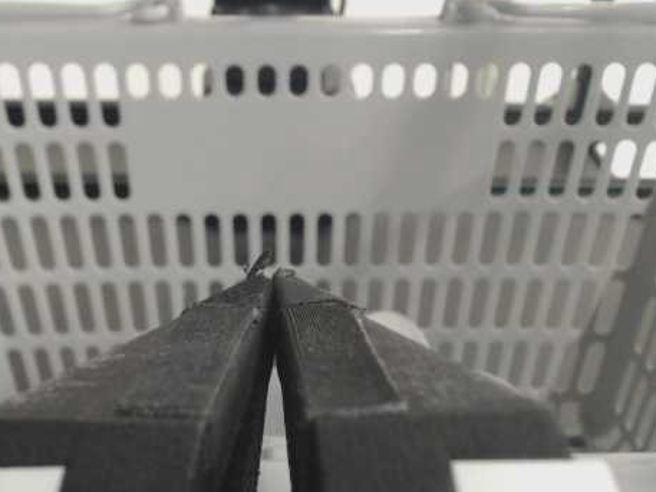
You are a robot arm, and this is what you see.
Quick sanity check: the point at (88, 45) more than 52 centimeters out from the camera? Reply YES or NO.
NO.

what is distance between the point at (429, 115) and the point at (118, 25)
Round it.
14 centimeters.

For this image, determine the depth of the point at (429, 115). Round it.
42 centimeters.

